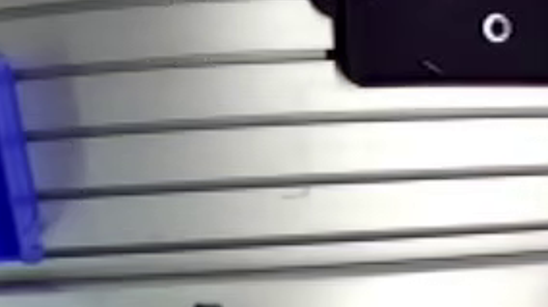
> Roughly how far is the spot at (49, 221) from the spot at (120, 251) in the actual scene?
0.06m.
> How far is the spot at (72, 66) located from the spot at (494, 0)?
0.34m.
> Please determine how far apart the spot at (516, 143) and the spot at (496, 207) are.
0.06m.
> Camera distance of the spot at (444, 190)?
0.61m.
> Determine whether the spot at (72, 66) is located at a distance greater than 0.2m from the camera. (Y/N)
Y.
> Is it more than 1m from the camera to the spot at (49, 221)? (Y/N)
N.
